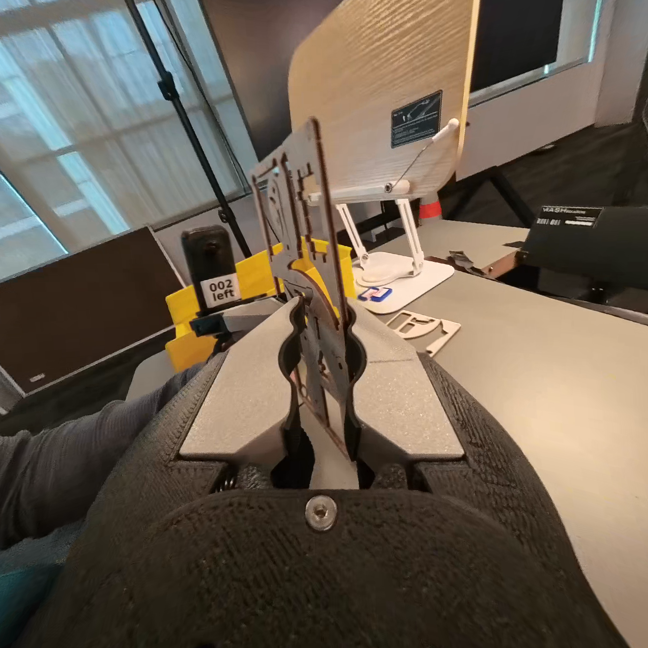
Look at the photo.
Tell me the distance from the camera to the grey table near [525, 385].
252 mm
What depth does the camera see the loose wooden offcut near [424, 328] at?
358 mm
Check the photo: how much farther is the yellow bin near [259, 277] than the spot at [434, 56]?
275 mm
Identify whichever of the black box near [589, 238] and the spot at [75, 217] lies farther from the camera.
the spot at [75, 217]
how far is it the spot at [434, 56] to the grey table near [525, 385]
342 mm
